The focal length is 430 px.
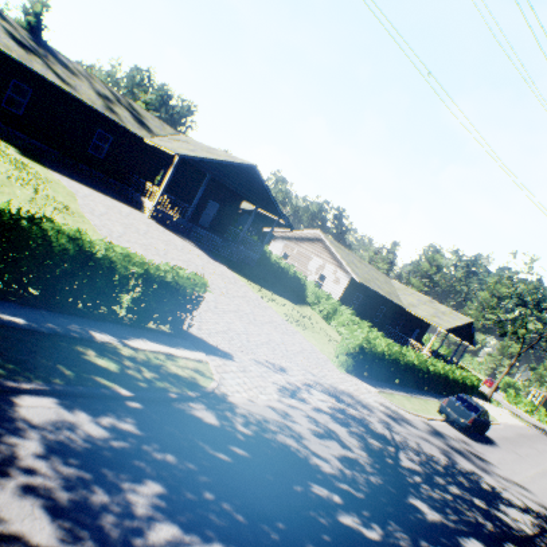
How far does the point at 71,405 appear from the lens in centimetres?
703

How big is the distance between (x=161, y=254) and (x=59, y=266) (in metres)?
11.2

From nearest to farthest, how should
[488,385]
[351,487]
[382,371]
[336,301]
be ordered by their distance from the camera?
[351,487]
[382,371]
[336,301]
[488,385]

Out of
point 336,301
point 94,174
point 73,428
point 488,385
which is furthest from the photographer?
point 488,385

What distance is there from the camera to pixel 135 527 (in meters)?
5.18

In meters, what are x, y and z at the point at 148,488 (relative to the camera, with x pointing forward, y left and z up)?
(5.98, 1.77, -3.08)

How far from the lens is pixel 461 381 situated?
33.1 meters

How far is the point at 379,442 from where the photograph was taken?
13.1m

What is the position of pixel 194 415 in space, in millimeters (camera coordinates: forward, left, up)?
(8721, 1618, -2960)

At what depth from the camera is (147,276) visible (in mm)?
11439

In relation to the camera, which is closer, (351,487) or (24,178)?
(351,487)

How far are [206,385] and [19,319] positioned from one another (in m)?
4.17

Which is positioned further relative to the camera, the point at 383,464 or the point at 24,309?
the point at 383,464

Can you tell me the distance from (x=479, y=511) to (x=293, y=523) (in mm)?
7941

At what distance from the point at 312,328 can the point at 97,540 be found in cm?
2116

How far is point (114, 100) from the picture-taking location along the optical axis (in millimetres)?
31166

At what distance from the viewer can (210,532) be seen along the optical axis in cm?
571

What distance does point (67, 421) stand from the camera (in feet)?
21.6

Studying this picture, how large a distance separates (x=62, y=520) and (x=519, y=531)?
12.8 metres

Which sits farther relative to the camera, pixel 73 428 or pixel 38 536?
pixel 73 428

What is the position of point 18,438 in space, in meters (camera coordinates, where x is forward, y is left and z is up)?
(5.70, 3.38, -2.22)

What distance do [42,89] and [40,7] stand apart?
114 ft

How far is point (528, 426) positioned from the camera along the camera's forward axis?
42.7 metres
